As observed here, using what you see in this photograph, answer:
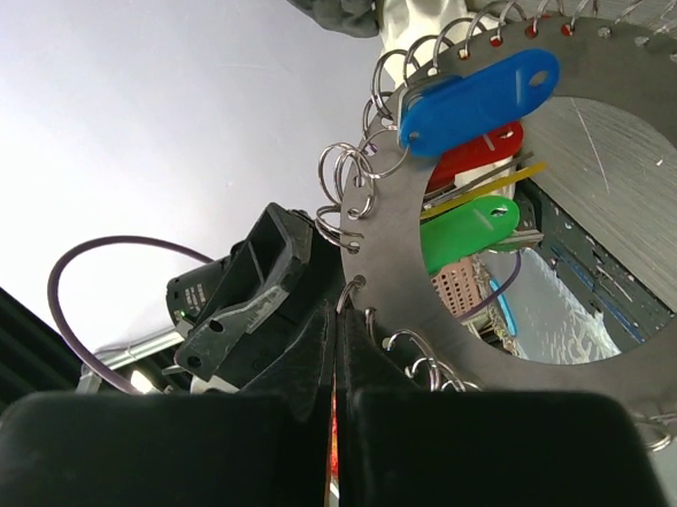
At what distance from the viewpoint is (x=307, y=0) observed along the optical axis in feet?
1.759

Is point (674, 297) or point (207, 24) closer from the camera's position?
point (674, 297)

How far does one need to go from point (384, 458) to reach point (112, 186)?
0.878 meters

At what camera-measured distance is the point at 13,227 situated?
0.813 m

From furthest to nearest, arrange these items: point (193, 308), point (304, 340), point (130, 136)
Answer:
point (130, 136) → point (193, 308) → point (304, 340)

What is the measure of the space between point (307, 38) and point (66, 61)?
0.365 m

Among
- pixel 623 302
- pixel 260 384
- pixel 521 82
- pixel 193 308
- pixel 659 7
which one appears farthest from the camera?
pixel 623 302

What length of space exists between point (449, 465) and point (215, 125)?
2.645 feet

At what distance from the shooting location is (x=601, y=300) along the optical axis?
42.3cm

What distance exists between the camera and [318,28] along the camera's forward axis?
2.335 ft

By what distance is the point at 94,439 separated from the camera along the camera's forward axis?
0.105 feet

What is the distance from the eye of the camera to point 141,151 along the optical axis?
77.4cm

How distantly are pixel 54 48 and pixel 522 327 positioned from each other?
34.29 inches

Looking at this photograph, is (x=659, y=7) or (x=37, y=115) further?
(x=37, y=115)

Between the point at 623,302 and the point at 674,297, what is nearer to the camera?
the point at 674,297

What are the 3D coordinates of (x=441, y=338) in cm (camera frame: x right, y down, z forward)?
(3.2, 2.7, 14.0)

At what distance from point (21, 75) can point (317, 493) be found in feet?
2.719

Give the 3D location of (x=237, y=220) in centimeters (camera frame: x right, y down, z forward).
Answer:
(-19.8, -6.5, 88.9)

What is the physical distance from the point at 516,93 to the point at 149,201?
808 millimetres

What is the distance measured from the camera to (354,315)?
0.423ft

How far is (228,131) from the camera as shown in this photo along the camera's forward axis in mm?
782

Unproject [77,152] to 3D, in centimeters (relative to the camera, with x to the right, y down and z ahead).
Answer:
(-43.7, -16.9, 75.7)

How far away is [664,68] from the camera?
0.128m
